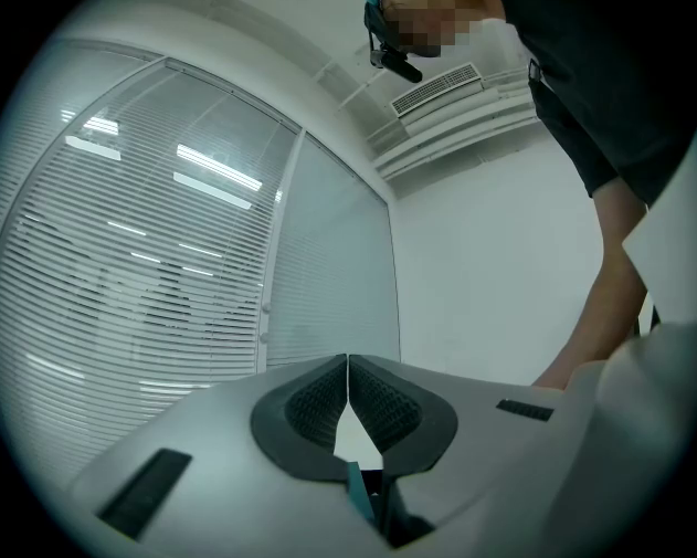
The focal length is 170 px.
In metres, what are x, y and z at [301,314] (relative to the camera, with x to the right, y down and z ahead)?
(-0.209, 0.156, 0.708)

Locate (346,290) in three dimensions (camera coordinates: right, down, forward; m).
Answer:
(-0.013, 0.064, 0.962)

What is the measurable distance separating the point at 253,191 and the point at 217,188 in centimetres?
16.1

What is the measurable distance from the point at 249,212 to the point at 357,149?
1.527 metres

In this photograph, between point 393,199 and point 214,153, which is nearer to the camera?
point 214,153

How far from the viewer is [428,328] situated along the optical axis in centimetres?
133.0

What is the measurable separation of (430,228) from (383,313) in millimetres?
1015

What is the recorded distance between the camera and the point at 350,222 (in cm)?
113.4

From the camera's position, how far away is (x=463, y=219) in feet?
4.443

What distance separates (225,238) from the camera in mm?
524

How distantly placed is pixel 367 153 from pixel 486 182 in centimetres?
135.9

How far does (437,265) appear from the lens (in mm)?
1417

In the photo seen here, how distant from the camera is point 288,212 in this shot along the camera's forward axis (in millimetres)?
763

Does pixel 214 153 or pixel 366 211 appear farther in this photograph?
pixel 366 211

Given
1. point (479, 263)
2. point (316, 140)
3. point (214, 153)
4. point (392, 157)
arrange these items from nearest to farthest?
point (214, 153) < point (316, 140) < point (479, 263) < point (392, 157)

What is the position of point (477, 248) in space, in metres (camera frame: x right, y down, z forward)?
(1.121, -0.268, 1.225)

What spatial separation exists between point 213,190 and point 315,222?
51.9 centimetres

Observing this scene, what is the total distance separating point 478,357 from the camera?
1025 mm

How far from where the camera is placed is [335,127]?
129.4 centimetres

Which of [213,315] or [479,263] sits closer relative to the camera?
[213,315]

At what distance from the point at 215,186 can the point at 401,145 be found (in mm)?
1905

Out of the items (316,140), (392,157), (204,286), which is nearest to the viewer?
(204,286)

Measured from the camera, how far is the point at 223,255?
51.0 cm
